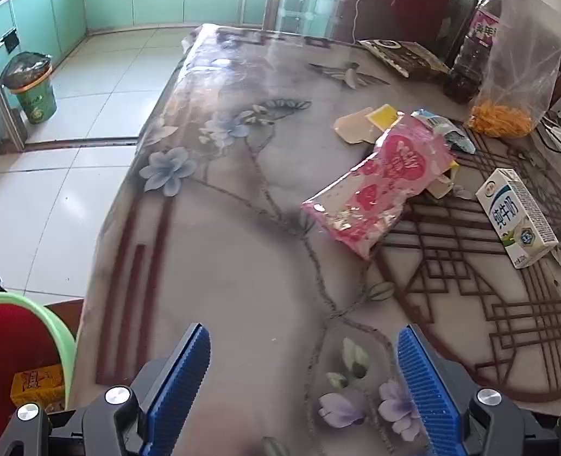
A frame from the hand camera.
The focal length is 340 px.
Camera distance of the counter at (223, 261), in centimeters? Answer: 28 cm
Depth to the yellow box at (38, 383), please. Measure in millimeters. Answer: 357 mm
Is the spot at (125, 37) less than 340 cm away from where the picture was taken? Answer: Yes
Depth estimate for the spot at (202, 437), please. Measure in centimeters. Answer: 20 cm
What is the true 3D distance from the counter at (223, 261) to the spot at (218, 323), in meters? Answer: 0.05 m
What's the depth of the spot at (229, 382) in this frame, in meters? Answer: 0.22 m
